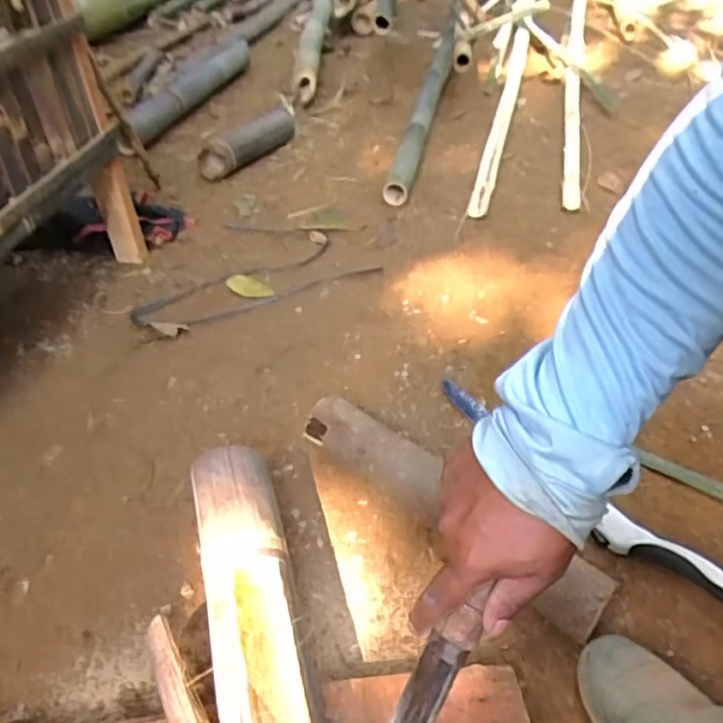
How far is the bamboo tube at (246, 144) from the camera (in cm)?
165.9
